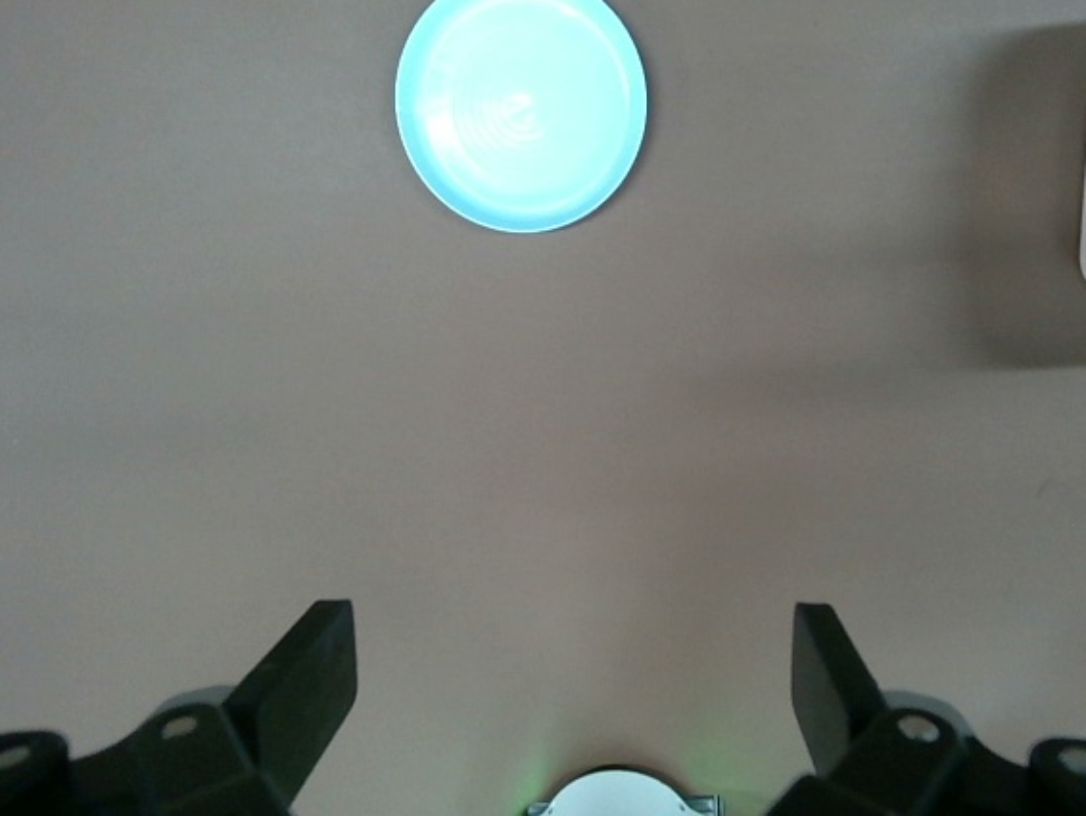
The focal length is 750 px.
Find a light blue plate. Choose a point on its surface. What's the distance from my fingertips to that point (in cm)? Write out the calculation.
Where the fingertips would meet: at (573, 644), depth ≈ 16.4 cm
Light blue plate: at (522, 91), depth ≈ 55.0 cm
Ahead = object depth − fingertip depth = 55.0 − 16.4 = 38.6 cm
Right of the fingertips ≈ -6.2 cm
Down from the fingertips ≈ -26.4 cm
Total distance = √(ahead² + right² + down²) = √(38.6² + (-6.2)² + (-26.4)²) = 47.2 cm
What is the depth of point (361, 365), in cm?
61.4
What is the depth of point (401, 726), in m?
0.702
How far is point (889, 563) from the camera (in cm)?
64.7
